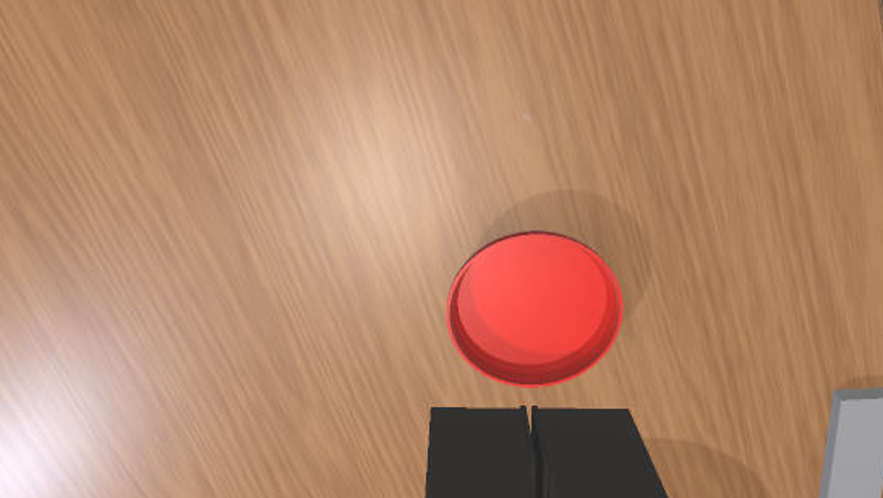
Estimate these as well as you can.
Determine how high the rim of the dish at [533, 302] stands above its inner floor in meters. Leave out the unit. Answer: 0.007
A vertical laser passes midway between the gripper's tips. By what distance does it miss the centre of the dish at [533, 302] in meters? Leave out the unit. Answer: 0.054
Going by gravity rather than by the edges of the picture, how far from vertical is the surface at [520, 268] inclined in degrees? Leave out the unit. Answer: 90
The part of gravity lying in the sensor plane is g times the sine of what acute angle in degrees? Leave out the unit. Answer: 26
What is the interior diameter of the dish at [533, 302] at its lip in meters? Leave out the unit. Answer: 0.051
